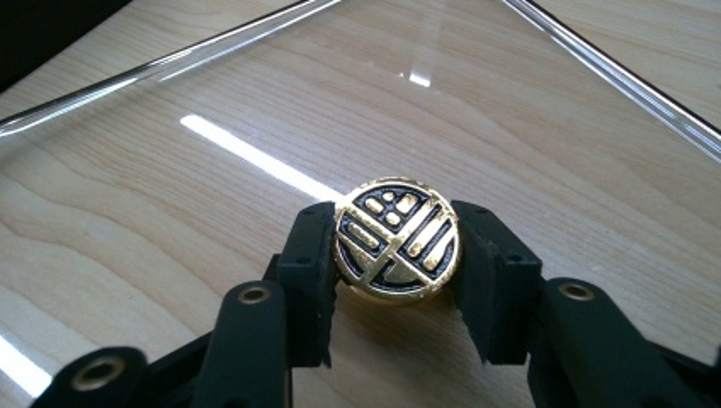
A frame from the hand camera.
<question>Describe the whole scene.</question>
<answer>A black two-fingered gripper reaches in from the bottom of the picture and grips a round gold-and-black piece. Below it is a light surface with a wood-grain look, with what looks like a clear, shiny-edged sheet or tray on it. Bright streaks of light reflect off the clear surface, and there is a dark area in the top left corner.</answer>
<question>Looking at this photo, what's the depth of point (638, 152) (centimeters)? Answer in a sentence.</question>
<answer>Seen from the camera, point (638, 152) lies at a depth of 13.5 centimetres.</answer>
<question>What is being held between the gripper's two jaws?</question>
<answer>It is a round, shiny metallic piece, gold with black recesses and a raised geometric pattern, like a decorative knob or button.</answer>
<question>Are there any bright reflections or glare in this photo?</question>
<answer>Yes, several bright white streaks of glare.</answer>
